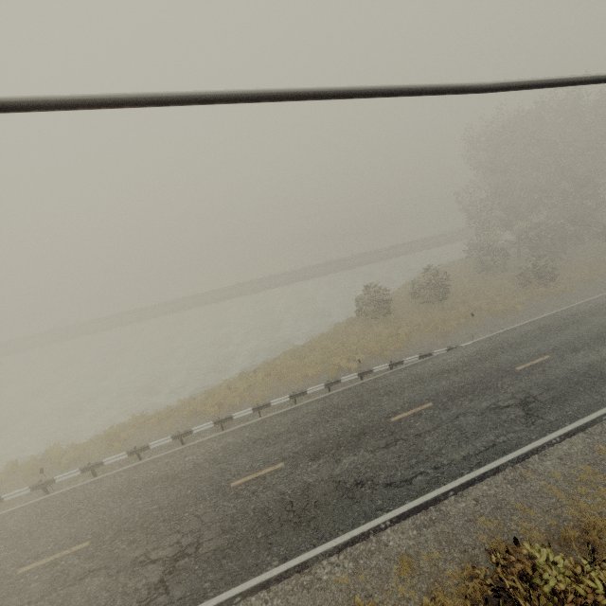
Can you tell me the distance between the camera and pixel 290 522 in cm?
1034

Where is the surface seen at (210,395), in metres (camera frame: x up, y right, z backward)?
(-5.73, -5.73, -18.81)

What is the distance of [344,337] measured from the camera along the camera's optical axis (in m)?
23.3

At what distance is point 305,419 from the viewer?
49.5ft

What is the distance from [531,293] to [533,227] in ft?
30.2

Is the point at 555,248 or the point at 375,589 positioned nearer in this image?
the point at 375,589

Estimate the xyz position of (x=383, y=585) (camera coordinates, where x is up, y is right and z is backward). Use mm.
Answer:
(-7827, 2242, -8391)

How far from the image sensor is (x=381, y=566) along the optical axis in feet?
28.9

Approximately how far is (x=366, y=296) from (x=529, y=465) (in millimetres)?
16065

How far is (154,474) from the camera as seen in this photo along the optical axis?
1355cm

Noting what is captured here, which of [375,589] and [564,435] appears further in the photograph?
[564,435]

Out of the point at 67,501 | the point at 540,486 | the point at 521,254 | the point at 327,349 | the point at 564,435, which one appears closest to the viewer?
the point at 540,486

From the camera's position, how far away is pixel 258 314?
1357 inches

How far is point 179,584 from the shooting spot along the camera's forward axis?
30.1ft

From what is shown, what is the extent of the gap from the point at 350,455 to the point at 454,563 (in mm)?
4649

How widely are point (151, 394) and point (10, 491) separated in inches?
330

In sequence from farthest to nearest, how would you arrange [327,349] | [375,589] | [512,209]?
[512,209], [327,349], [375,589]

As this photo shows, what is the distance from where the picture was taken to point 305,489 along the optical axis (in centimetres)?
1139

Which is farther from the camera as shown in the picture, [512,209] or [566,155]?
[512,209]
